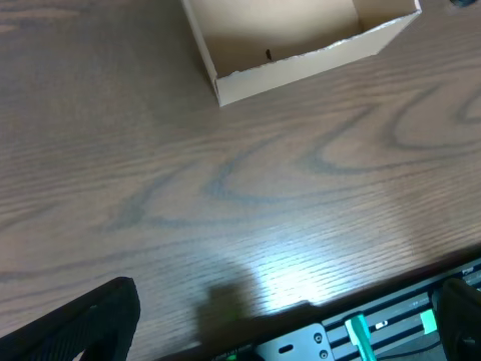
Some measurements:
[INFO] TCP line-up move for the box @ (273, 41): Left 1 inch, up 2 inches
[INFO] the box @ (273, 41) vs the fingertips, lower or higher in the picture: Higher
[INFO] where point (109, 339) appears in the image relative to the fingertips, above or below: Below
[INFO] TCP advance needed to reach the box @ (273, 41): 13 inches
